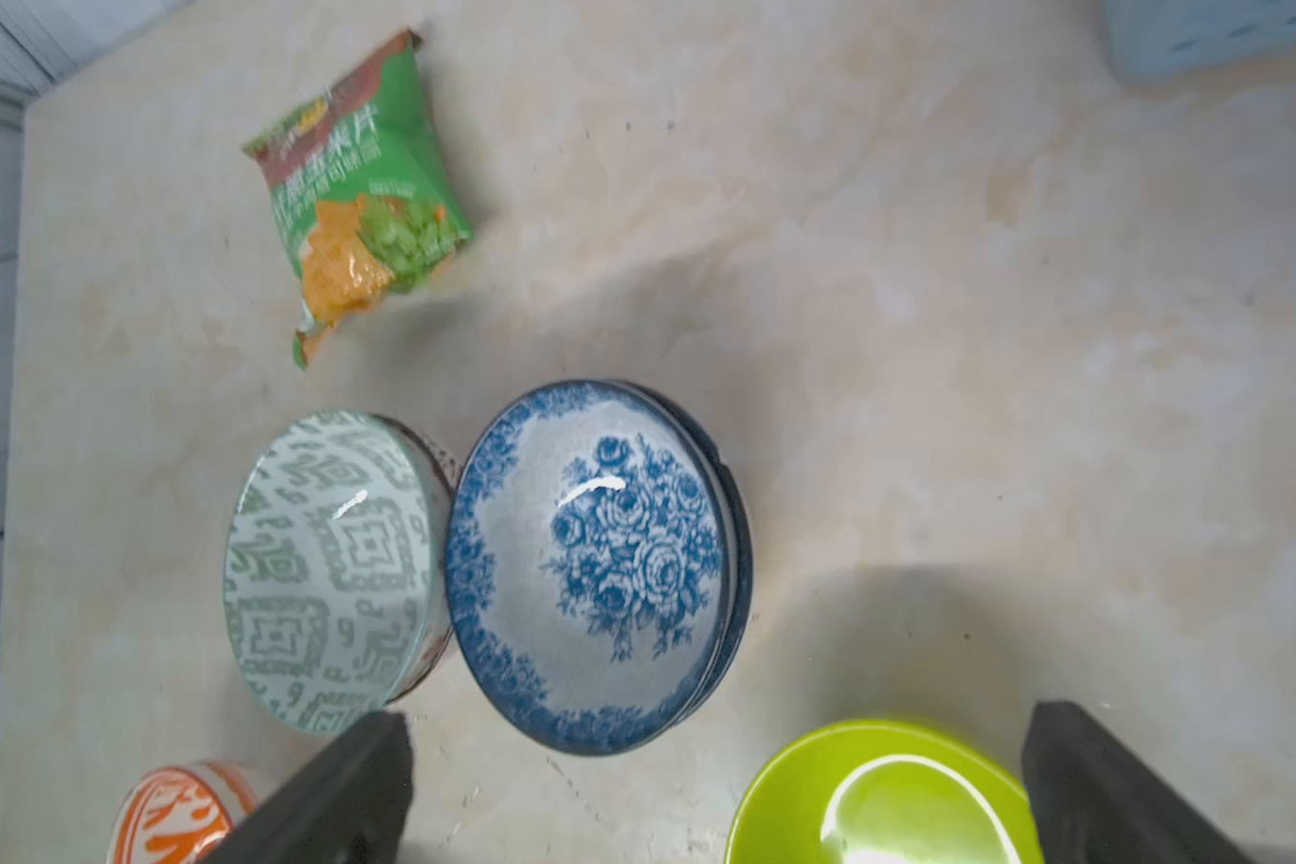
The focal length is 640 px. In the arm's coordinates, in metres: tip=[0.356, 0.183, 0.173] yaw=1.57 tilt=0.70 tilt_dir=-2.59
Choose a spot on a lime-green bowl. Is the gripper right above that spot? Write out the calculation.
Lime-green bowl: pixel (877, 803)
Going straight down, the gripper lands at: (883, 539)
Error right in the image ≈ -0.002 m
Error up in the image ≈ -0.083 m
Image right, in the arm's axes = (cos(yaw), sin(yaw)) = (cos(1.57), sin(1.57)) = (0.001, 1.000)
Image up, in the arm's axes = (-sin(yaw), cos(yaw)) = (-1.000, 0.001)
Move = error right × image right + error up × image up = -0.002 × (0.001, 1.000) + (-0.083) × (-1.000, 0.001) = (0.083, -0.002) m
New position = tip + move = (0.356, 0.183) + (0.083, -0.002) = (0.439, 0.181) m
Distance to move = √(0.083² + (-0.002)²) = 0.083 m
Lined up (within 0.02 m)? 0.083 ≥ 0.02, so no
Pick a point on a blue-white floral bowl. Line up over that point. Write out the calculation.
Blue-white floral bowl: pixel (593, 574)
Going straight down, the gripper lands at: (883, 539)
Error right in the image ≈ -0.108 m
Error up in the image ≈ -0.016 m
Image right, in the arm's axes = (cos(yaw), sin(yaw)) = (cos(1.57), sin(1.57)) = (0.001, 1.000)
Image up, in the arm's axes = (-sin(yaw), cos(yaw)) = (-1.000, 0.001)
Move = error right × image right + error up × image up = -0.108 × (0.001, 1.000) + (-0.016) × (-1.000, 0.001) = (0.016, -0.108) m
New position = tip + move = (0.356, 0.183) + (0.016, -0.108) = (0.372, 0.075) m
Distance to move = √(0.016² + (-0.108)²) = 0.109 m
Lined up before the move (within 0.02 m)? 0.109 ≥ 0.02, so no
